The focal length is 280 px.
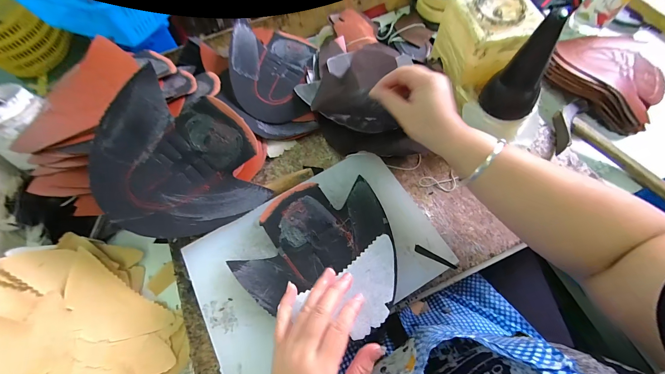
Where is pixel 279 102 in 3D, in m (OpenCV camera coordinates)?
(-0.088, -0.142, 0.471)

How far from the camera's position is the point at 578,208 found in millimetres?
266

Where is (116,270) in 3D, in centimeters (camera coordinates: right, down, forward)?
(-29.4, 11.3, 38.4)

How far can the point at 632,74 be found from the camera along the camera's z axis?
0.478 meters

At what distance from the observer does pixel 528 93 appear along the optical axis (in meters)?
0.378

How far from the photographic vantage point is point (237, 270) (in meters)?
0.340

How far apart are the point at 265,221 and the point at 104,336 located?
0.818ft

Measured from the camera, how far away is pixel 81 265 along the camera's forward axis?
36.5 cm

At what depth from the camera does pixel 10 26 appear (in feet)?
4.655

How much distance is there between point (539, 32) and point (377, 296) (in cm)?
34.8

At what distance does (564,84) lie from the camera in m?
0.471

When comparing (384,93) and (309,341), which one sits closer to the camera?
(309,341)

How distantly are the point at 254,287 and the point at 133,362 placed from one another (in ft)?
0.628

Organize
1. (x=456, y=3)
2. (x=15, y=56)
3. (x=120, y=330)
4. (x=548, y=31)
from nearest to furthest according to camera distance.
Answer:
(x=548, y=31) → (x=120, y=330) → (x=456, y=3) → (x=15, y=56)

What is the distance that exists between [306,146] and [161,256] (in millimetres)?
282

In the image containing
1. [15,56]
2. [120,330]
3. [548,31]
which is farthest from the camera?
[15,56]

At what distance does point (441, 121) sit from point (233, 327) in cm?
33.1

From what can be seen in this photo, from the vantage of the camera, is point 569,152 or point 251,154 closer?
point 251,154

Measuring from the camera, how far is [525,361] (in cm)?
20.3

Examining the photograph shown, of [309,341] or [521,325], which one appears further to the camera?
[521,325]

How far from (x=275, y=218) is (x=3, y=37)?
6.733 feet

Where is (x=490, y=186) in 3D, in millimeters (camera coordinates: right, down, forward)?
(177, 0, 316)

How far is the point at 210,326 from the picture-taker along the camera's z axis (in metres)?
0.329
